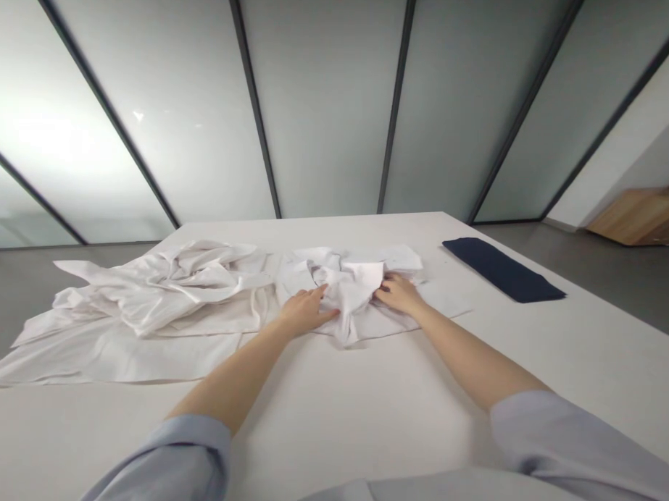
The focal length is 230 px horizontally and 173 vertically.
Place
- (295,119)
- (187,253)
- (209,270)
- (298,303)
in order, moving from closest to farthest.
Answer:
1. (298,303)
2. (209,270)
3. (187,253)
4. (295,119)

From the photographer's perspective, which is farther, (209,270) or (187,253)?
(187,253)

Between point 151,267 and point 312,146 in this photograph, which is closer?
point 151,267

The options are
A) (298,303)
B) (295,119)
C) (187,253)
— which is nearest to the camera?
(298,303)

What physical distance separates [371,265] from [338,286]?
0.339 ft

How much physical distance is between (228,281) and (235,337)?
16.0 cm

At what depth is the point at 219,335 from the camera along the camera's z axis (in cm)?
42.5

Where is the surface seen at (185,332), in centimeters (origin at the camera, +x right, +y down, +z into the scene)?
(-29.4, 21.5, 42.4)

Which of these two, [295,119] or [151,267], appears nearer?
[151,267]

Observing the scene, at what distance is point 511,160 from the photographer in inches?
80.48

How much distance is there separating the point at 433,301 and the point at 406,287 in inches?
3.28

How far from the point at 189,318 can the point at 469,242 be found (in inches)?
32.50

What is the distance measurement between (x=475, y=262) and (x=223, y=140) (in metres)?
1.96

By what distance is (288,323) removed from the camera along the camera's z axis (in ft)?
1.28

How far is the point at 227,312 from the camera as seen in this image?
1.549 feet

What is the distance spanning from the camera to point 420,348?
1.333 ft

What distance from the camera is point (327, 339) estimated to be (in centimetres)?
41.6

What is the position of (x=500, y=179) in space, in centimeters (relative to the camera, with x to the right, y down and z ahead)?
(154.6, -88.4, 220.2)

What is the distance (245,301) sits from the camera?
19.36 inches

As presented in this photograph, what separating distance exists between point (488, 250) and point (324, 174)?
1634mm

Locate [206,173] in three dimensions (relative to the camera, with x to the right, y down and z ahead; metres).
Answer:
(-1.054, -0.833, 1.807)

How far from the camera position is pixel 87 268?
0.50 m

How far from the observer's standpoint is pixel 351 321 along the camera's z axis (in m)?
0.42
